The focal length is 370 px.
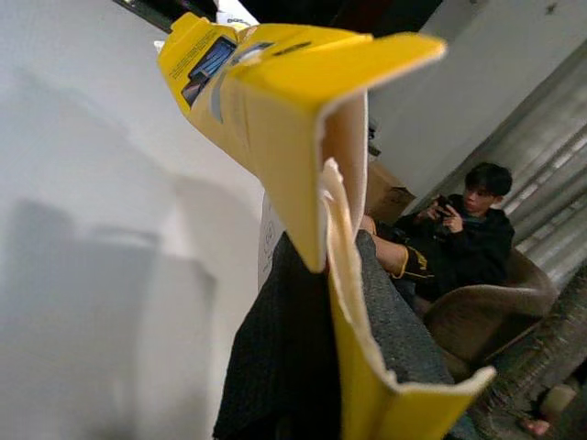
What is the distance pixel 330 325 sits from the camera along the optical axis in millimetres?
67

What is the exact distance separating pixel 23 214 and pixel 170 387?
0.121 meters

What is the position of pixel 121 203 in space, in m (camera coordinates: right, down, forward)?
(-0.117, -0.008, 0.252)

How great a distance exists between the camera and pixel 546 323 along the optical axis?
36.10 inches

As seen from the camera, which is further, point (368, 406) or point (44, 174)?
point (44, 174)

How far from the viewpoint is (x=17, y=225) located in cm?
19.1

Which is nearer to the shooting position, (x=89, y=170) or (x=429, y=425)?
(x=429, y=425)

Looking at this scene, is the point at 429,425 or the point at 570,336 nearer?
the point at 429,425

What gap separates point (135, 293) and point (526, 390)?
1062 mm

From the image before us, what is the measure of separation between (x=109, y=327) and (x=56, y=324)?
0.90 inches

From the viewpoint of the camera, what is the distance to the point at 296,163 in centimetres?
7.3

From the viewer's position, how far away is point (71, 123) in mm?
285

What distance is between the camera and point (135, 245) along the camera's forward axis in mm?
232

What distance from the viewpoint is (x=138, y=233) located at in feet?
0.788

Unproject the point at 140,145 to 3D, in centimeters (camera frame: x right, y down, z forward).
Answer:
(-13.2, -6.1, 32.0)

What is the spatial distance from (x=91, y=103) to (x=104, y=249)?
17.4 centimetres

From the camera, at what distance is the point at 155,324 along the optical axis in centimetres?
20.0
